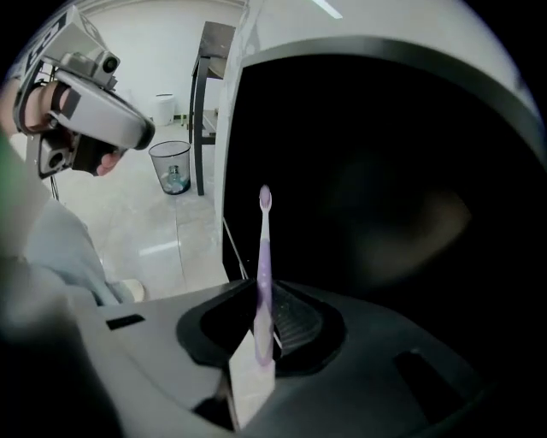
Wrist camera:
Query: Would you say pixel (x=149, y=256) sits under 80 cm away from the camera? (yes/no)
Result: yes
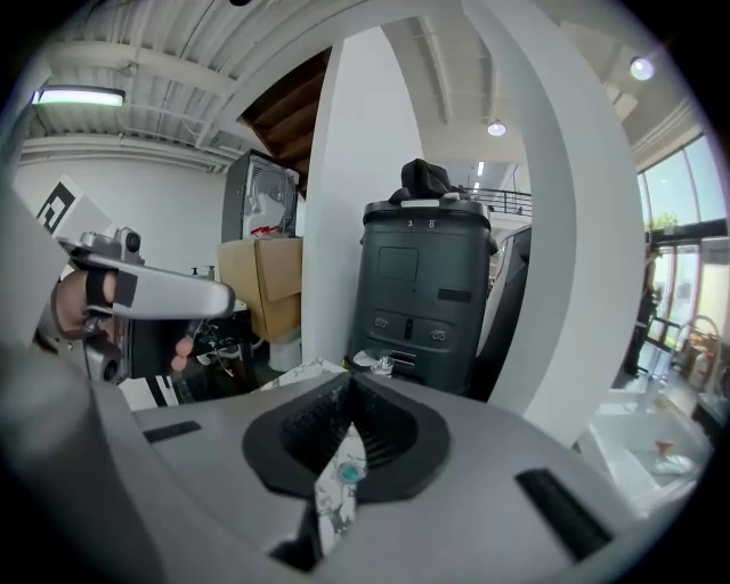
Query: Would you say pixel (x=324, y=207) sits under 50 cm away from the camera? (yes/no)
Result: no
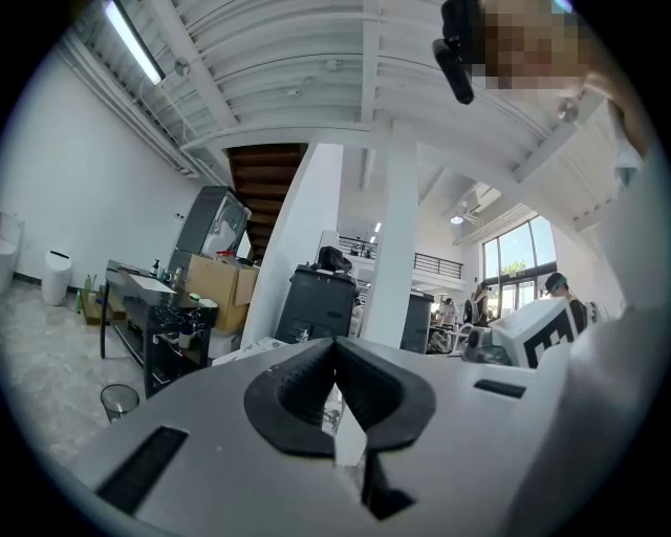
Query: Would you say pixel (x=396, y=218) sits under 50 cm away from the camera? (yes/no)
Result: no
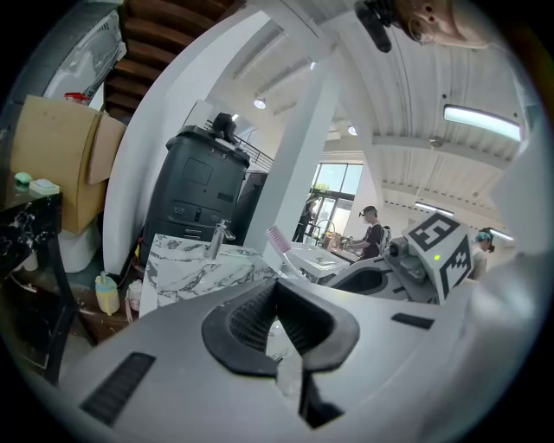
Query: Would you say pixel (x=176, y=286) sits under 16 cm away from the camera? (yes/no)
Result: no
